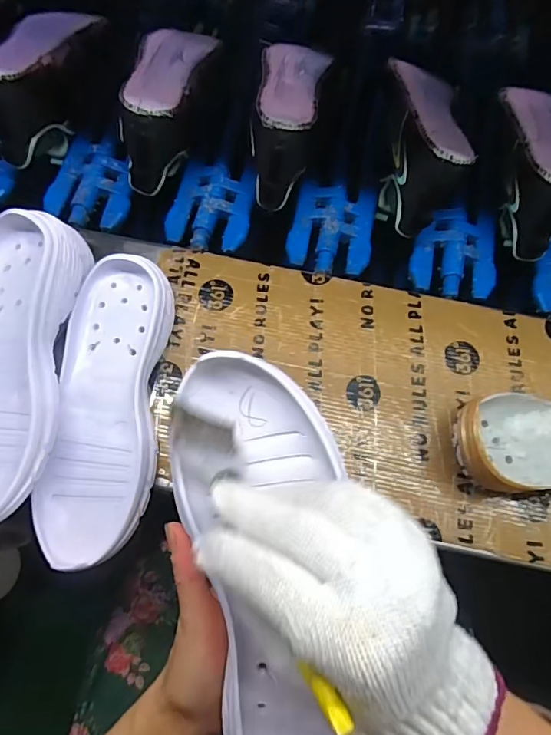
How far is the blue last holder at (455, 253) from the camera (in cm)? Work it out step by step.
Endpoints: (454, 207), (454, 297)
Actual span ≈ 10.2 cm
Span in pixels = 297 - 207 = 90 px
Focal length ≈ 480 px
Depth = focal length × actual span / span in pixels = 480 × 10.2 / 90 = 54.4 cm
